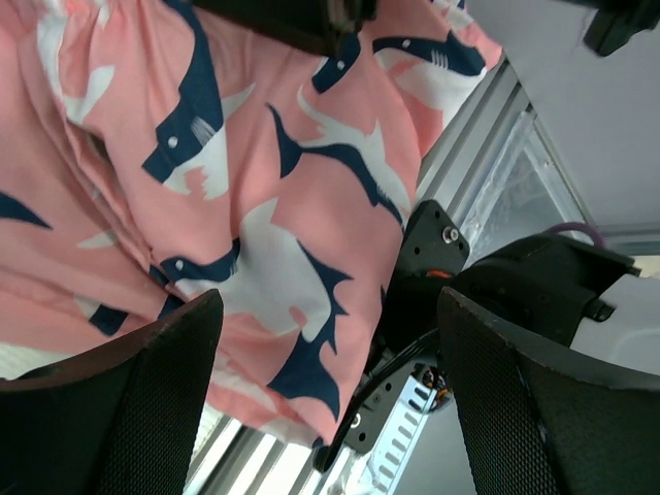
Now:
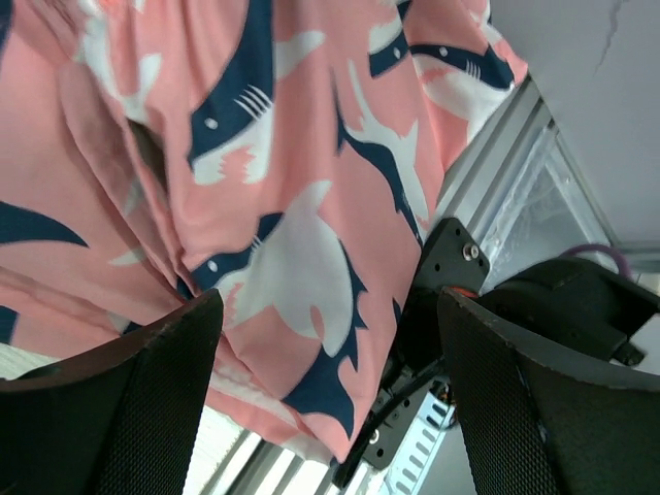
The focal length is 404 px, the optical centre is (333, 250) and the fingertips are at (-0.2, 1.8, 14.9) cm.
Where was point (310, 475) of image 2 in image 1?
[292, 460]
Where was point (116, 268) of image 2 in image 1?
[85, 251]
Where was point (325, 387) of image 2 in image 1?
[308, 371]
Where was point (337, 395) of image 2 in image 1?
[322, 379]
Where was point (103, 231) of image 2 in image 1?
[69, 213]
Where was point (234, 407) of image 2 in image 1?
[212, 393]
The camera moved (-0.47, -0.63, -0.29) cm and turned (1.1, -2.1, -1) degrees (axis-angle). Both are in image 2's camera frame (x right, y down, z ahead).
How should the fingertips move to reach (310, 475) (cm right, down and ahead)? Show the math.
In image 1: (292, 460)
Lens distortion: small
Corrected for the turn = (292, 460) rotated by (-1.1, 2.1, 1) degrees = (303, 469)
Disparity in x = 303 - 310 = -7 px, too small to triangulate
Depth by eye ≈ 26.6 cm
Right of the camera ≈ -1.5 cm
Down from the camera ≈ 15.0 cm
Offset = (right, down, depth) - fingertips = (-1.5, 15.0, 26.6) - (-0.2, 1.8, 14.9) = (-1.3, 13.2, 11.7) cm
Between the fingers? no
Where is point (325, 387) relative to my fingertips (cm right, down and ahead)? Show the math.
In image 1: (308, 371)
Lens distortion: small, but there's too little parallax to triangulate reliably
Depth by eye ≈ 20.2 cm
Right of the camera = (x - centre x) × depth / focal length = (325 - 333) × 20.2 / 404 = -0.4 cm
Down from the camera = (y - centre y) × depth / focal length = (387 - 250) × 20.2 / 404 = 6.9 cm
Offset = (right, down, depth) - fingertips = (-0.4, 6.9, 20.2) - (-0.2, 1.8, 14.9) = (-0.2, 5.1, 5.3) cm
Between the fingers? no
